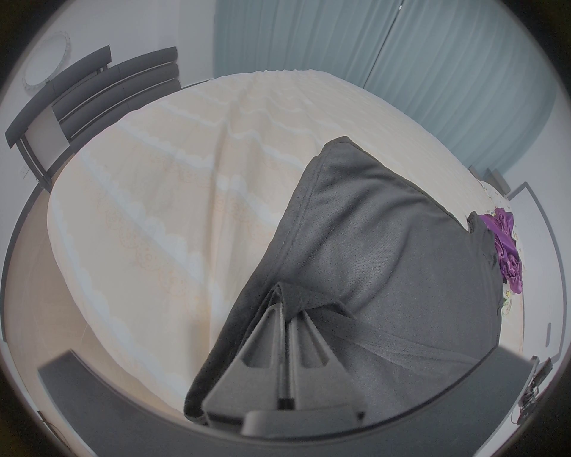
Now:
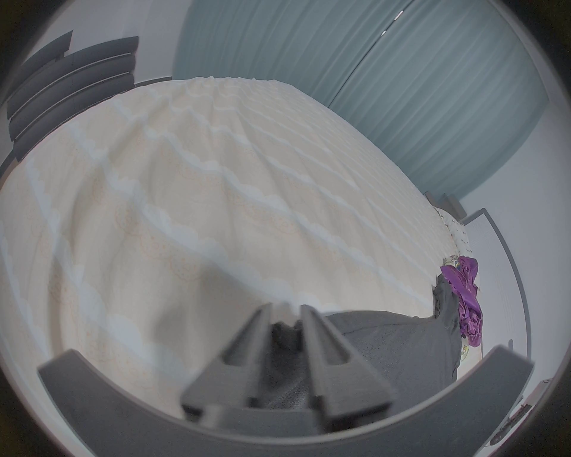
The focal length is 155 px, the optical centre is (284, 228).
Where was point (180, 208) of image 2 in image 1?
[288, 121]
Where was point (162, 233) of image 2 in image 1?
[283, 127]
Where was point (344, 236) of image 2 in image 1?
[379, 148]
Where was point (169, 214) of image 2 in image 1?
[284, 122]
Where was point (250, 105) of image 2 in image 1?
[303, 87]
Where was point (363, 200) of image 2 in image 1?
[394, 140]
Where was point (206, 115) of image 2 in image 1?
[280, 91]
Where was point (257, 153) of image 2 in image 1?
[319, 108]
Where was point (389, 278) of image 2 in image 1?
[418, 180]
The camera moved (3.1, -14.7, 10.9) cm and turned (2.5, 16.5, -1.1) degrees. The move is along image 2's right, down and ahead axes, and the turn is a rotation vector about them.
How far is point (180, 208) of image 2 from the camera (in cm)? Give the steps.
Match in image 1: (288, 121)
Lens distortion: too large to triangulate
Estimated depth ≈ 11.2 cm
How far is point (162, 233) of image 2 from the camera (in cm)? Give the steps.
Match in image 1: (283, 127)
Lens distortion: too large to triangulate
Estimated depth ≈ 9.6 cm
